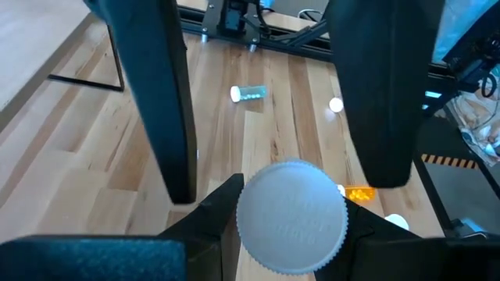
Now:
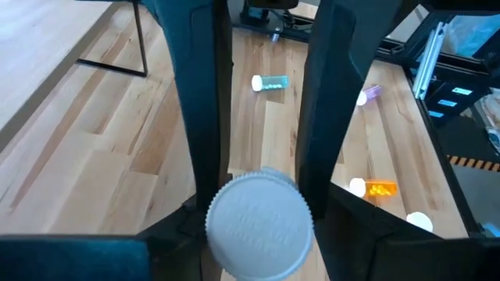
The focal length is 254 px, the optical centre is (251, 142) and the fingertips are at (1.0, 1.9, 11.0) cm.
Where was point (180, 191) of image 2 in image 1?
[158, 207]
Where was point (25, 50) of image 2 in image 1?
out of view
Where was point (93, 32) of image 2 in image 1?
[67, 45]
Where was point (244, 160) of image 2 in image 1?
[225, 171]
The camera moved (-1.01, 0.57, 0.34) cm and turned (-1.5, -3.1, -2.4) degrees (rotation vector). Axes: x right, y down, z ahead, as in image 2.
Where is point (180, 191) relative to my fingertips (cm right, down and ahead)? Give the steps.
In image 1: (158, 207)
Lens distortion: small
Without the rotation = (158, 207) rotated by (1.5, 3.1, 2.4) degrees = (171, 195)
Parallax in x = 171 - 180 = -9 px, too small to triangulate
Estimated depth ≈ 32.3 cm
Right of the camera = (x - centre x) * depth / focal length = (180 - 251) * 32.3 / 254 = -9.0 cm
Down from the camera = (y - centre y) * depth / focal length = (191 - 142) * 32.3 / 254 = 6.2 cm
Offset = (right, down, depth) - fingertips = (-9.0, 6.2, 32.3) - (1.0, 1.9, 11.0) = (-10.0, 4.3, 21.3) cm
Would closing now pinch that exact spot? no
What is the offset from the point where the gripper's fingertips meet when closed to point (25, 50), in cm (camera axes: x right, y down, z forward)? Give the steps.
In image 1: out of view, so can't triangulate
Estimated depth ≈ 21.2 cm
Right of the camera ≈ -19.2 cm
Down from the camera ≈ -7.8 cm
Offset = (right, down, depth) - fingertips = (-19.2, -7.8, 21.2) - (1.0, 1.9, 11.0) = (-20.2, -9.7, 10.2) cm
Would closing now pinch that exact spot? no
